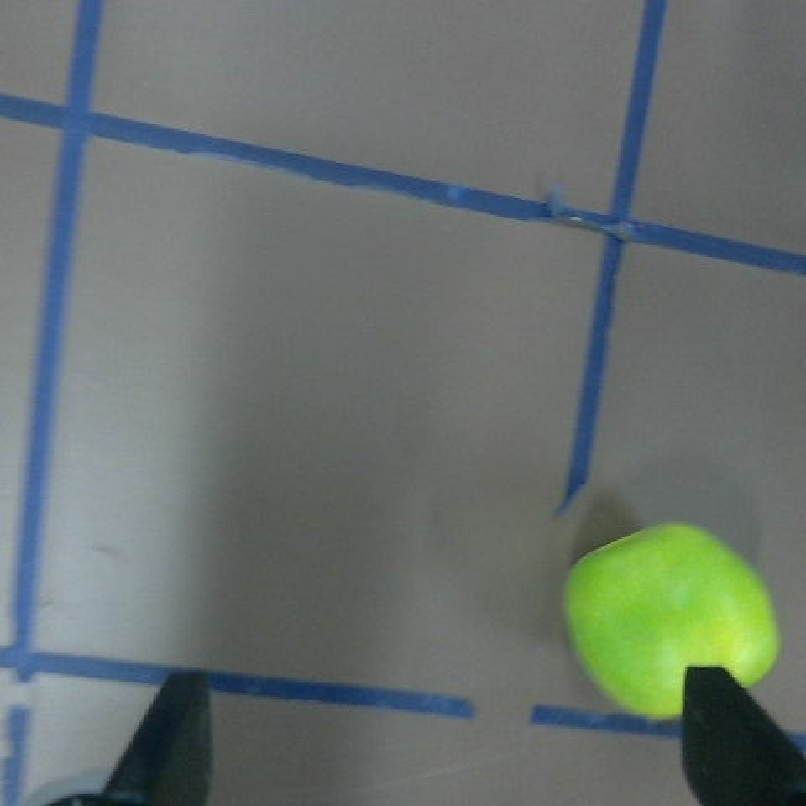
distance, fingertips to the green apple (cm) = 20.1
